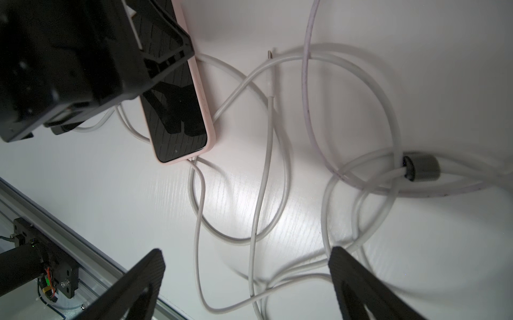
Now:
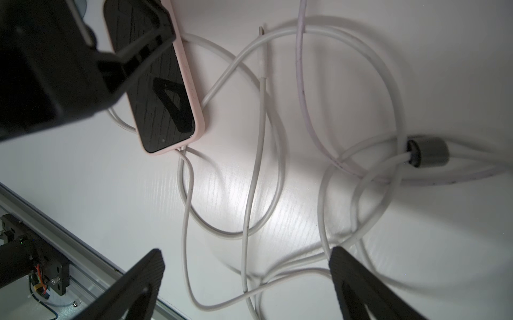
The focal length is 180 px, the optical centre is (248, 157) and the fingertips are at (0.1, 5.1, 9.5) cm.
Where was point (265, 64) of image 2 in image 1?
[273, 84]
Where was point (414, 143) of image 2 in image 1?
[409, 159]
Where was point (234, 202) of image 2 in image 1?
[241, 209]
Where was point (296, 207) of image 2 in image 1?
[300, 216]
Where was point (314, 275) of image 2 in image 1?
[317, 280]
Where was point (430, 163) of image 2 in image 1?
[423, 178]
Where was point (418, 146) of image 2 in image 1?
[412, 162]
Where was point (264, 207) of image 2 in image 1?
[271, 214]
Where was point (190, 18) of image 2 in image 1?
[204, 40]
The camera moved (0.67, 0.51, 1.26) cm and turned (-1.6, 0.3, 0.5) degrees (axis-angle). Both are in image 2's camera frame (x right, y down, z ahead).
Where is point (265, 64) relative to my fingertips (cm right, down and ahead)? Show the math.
In image 1: (273, 84)
Lens distortion: small
With the camera's turn undone = (273, 84) rotated by (1.6, -0.3, -0.5) degrees = (272, 78)
Parallax in y = 78 - 64 = 14 px
Pixels from centre = 78 - 157 = -79 px
Depth = (focal length · move down - pixels from centre · move ahead) / parallax = (180 · 0.51 - (-79) · 1.26) / 14 = (91.8 - (-99.54)) / 14 = 191.34 / 14 = 13.7 cm
Right of the camera ≈ 1.2 cm
Down from the camera ≈ -6.5 cm
Offset = (right, down, depth) - fingertips = (1.2, -6.5, 13.7) - (0.1, 5.1, 9.5) = (1.1, -11.6, 4.2) cm
Would closing now pinch that exact spot? no
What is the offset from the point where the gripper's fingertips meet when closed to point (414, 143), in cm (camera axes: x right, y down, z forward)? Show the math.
In image 1: (409, 159)
Lens distortion: small, but non-square pixels can throw off triangulation
Estimated depth ≈ 11.4 cm
Right of the camera = (x - centre x) · depth / focal length = (414 - 248) · 11.4 / 180 = 10.5 cm
Down from the camera = (y - centre y) · depth / focal length = (143 - 157) · 11.4 / 180 = -0.9 cm
Offset = (right, down, depth) - fingertips = (10.5, -0.9, 11.4) - (0.1, 5.1, 9.5) = (10.4, -6.0, 1.9) cm
Would closing now pinch that exact spot? no
